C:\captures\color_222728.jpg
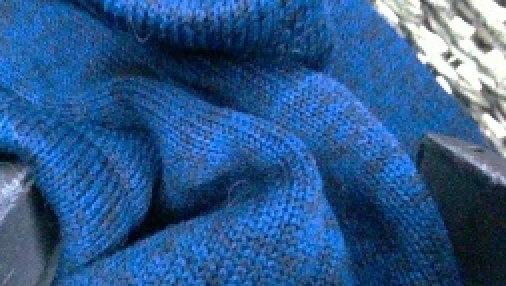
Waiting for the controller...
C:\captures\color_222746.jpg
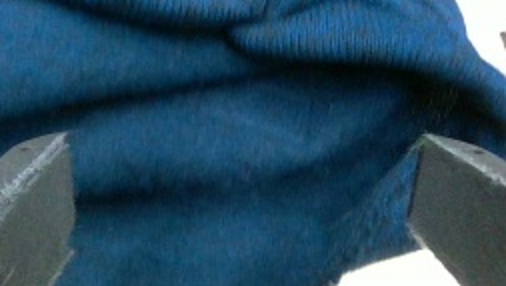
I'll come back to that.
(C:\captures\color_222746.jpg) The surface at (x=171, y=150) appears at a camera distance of 11.4 centimeters.
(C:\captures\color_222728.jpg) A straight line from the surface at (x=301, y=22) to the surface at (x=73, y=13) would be 4.9 centimeters long.
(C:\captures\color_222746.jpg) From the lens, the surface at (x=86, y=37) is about 12.0 centimeters away.
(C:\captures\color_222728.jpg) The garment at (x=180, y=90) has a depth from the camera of 8.6 centimeters.
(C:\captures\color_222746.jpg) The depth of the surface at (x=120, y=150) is 11.4 centimeters.
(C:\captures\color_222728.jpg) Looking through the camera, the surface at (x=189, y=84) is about 9.0 centimeters away.
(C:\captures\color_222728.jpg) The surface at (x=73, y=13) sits 9.0 centimeters from the camera.
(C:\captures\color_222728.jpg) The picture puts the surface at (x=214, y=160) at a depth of 8.0 centimeters.
